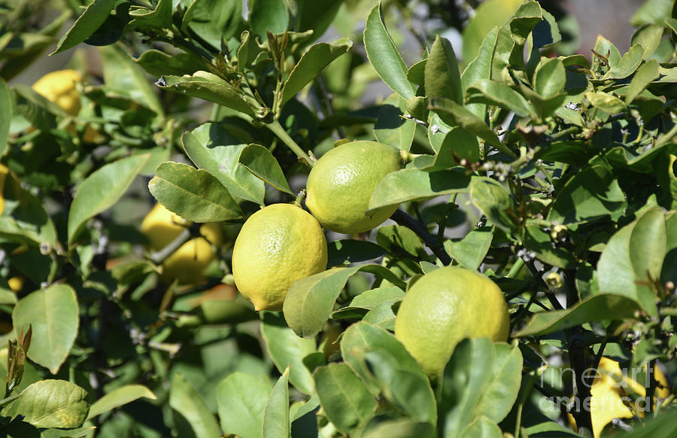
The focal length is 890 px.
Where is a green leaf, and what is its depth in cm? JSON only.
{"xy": [581, 314], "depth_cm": 49.7}
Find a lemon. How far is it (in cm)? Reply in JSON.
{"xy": [449, 314], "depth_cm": 51.4}
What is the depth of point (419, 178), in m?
0.566
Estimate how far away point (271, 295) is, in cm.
60.5
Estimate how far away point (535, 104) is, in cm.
53.1
